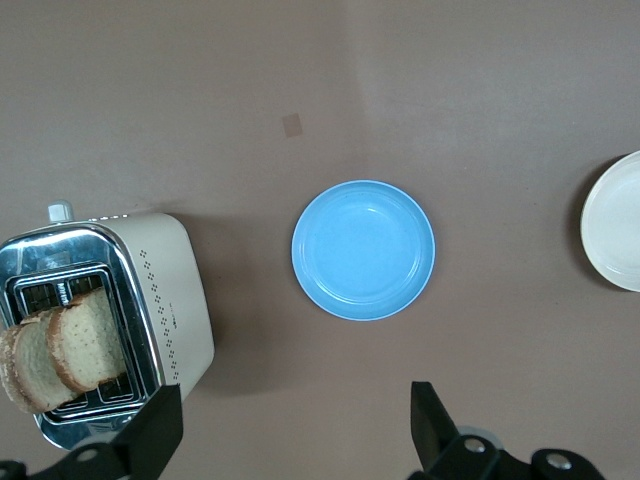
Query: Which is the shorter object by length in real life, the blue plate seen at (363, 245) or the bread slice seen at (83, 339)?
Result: bread slice
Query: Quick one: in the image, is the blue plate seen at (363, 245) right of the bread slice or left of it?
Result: right
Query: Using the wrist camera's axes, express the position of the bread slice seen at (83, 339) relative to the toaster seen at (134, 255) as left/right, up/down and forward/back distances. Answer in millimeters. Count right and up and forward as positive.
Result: (-44, -85, -18)
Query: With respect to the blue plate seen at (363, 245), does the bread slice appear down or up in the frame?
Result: down
